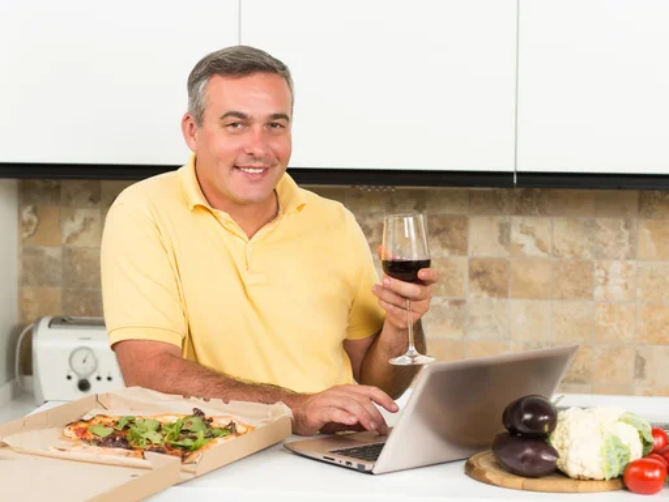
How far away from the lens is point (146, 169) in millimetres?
2715

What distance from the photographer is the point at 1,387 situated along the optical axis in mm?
2876

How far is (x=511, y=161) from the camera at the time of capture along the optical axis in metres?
2.64

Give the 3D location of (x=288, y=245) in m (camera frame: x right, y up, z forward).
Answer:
(-0.09, 0.01, 2.01)

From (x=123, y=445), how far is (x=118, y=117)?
4.97 ft

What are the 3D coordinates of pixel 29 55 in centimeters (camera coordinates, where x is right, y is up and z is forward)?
(-78, 50, 270)

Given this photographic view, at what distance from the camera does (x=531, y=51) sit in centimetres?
262

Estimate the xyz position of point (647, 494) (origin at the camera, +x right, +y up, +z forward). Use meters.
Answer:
(0.38, -0.30, 1.27)

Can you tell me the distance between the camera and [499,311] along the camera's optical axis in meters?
2.94

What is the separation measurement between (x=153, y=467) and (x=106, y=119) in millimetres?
1623

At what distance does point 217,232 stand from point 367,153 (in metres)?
0.80

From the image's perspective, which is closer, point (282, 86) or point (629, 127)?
point (282, 86)

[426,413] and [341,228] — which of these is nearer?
[426,413]

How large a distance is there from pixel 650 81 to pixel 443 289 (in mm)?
793

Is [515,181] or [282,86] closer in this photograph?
[282,86]

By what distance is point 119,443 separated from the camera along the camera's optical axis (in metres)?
1.33

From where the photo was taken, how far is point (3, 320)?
2918 millimetres

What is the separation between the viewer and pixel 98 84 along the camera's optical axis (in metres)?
2.69

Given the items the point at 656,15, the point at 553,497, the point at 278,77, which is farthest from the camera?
the point at 656,15

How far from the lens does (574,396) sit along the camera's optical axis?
9.29 feet

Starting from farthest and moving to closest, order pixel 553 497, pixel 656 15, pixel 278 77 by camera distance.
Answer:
pixel 656 15
pixel 278 77
pixel 553 497

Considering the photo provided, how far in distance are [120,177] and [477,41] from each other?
975 millimetres

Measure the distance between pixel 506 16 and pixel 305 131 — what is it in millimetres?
577
